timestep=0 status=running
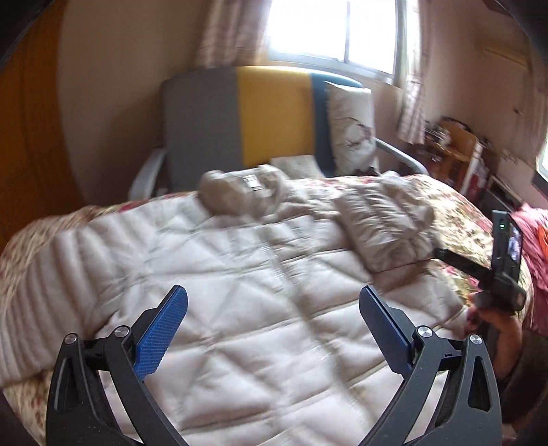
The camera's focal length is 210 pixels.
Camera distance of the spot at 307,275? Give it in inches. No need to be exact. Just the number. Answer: 9
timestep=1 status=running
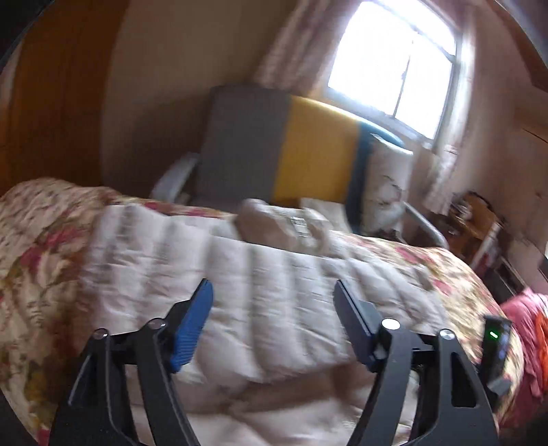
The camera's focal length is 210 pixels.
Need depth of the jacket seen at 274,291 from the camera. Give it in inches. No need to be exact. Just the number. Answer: 7
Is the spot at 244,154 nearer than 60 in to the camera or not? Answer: yes
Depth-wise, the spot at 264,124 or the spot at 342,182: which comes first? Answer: spot at 264,124
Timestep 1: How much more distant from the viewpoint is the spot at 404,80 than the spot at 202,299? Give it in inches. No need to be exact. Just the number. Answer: 38
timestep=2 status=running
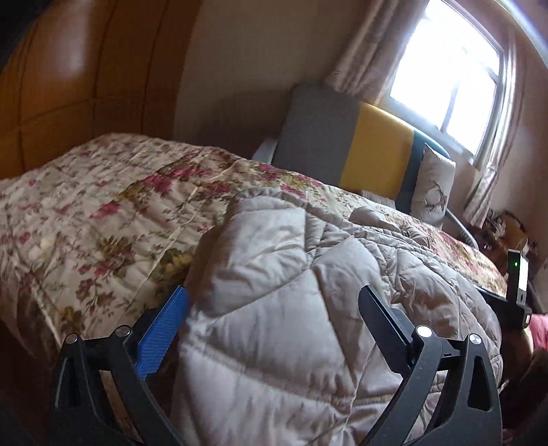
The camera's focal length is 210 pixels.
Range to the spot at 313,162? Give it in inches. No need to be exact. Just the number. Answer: 40
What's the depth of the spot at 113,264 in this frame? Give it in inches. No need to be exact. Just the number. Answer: 7
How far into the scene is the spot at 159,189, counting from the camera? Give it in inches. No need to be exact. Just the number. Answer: 13
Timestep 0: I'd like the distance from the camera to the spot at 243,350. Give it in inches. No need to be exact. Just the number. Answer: 6
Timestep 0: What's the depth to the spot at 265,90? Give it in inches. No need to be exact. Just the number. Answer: 33
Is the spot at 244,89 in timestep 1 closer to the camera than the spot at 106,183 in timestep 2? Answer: no
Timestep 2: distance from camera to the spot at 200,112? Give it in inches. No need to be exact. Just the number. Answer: 45
